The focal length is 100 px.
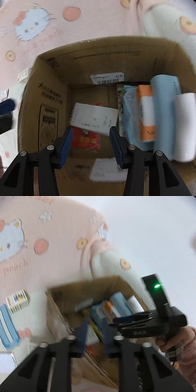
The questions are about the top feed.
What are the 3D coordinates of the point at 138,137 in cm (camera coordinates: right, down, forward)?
(8.1, 7.5, 16.6)

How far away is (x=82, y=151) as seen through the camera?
241 millimetres

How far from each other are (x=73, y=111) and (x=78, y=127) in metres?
0.05

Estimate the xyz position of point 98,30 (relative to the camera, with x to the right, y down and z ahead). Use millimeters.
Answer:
(8, -251, 296)

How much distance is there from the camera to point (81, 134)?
0.843 feet

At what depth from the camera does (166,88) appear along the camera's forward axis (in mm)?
132

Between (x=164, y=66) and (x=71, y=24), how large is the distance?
32.9cm

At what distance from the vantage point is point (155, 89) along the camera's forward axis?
14.8cm

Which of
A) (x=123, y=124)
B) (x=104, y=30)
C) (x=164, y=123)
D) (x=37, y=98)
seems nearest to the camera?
(x=164, y=123)

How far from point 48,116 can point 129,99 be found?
179mm

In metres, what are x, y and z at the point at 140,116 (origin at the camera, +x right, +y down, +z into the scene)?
(0.079, 0.032, 0.164)

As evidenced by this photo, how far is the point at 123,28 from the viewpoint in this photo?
28.3 centimetres

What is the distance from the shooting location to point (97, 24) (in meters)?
0.28

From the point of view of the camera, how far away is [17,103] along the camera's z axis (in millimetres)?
358

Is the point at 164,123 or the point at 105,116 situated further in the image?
the point at 105,116

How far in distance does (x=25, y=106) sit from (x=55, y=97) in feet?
0.29

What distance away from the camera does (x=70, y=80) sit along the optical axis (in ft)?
0.83

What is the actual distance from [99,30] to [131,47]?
220 millimetres

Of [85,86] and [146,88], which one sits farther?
[85,86]

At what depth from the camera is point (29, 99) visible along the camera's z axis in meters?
0.14

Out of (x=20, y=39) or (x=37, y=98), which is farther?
(x=20, y=39)

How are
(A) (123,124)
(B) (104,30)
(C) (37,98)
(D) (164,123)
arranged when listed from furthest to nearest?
(B) (104,30) → (A) (123,124) → (C) (37,98) → (D) (164,123)
